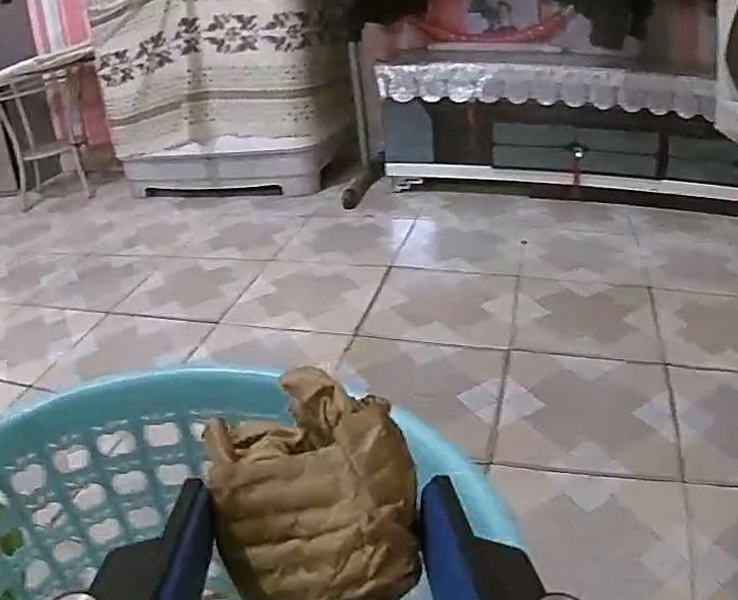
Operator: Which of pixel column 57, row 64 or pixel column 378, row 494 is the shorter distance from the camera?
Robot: Pixel column 378, row 494 is nearer.
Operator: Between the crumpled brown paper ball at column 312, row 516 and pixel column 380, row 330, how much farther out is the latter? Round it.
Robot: Pixel column 380, row 330 is 4 feet farther back.
